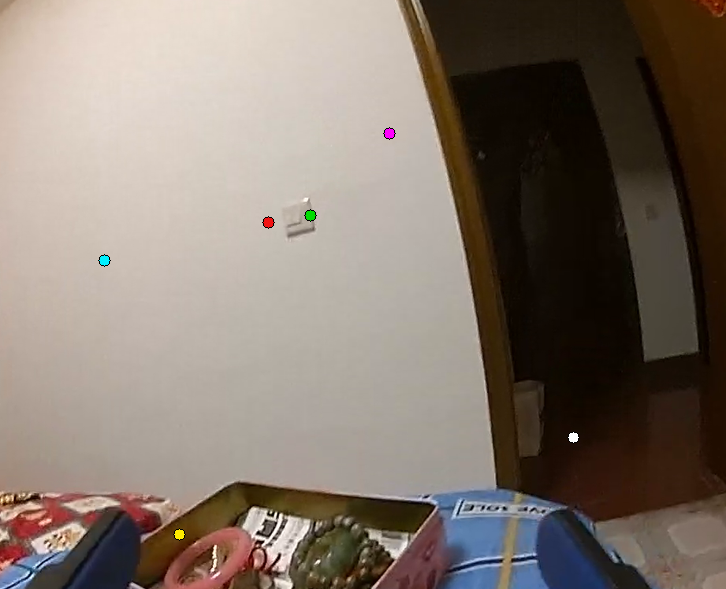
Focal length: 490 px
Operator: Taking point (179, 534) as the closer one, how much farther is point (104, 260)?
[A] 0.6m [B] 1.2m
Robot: B
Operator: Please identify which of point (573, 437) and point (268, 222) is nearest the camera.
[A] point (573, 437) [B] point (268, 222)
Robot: B
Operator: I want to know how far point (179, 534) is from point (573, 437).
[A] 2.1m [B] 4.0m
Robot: A
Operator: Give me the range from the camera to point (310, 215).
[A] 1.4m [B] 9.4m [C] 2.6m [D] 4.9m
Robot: A
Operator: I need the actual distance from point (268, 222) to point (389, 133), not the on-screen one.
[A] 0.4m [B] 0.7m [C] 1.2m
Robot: A
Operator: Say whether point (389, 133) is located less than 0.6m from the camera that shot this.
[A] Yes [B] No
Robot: B
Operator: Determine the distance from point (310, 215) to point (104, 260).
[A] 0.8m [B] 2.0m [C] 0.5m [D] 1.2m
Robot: A
